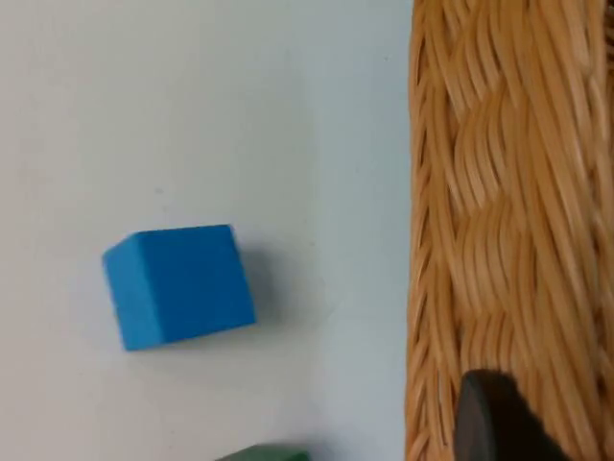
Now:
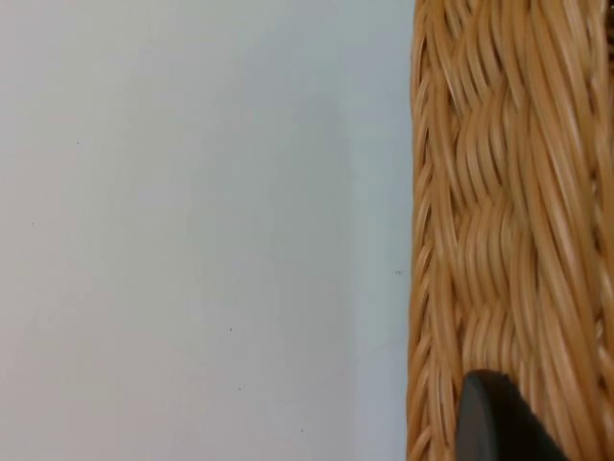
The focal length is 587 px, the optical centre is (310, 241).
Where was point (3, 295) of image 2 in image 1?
out of view
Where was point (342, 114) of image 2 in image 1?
out of view
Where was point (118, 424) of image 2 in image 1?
out of view
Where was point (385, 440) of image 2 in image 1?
out of view
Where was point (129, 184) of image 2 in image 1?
out of view
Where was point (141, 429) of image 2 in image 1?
out of view
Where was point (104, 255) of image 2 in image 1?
out of view
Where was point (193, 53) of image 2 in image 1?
out of view
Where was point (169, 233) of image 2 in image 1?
out of view
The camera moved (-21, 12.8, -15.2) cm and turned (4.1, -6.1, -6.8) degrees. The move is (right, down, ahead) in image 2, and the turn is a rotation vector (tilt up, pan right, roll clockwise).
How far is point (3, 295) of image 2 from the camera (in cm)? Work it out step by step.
Match in image 1: out of view, so can't triangulate
Depth by eye: about 26.1 cm
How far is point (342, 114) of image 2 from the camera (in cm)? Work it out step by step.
Match in image 1: out of view, so can't triangulate
Depth by eye: about 39.3 cm
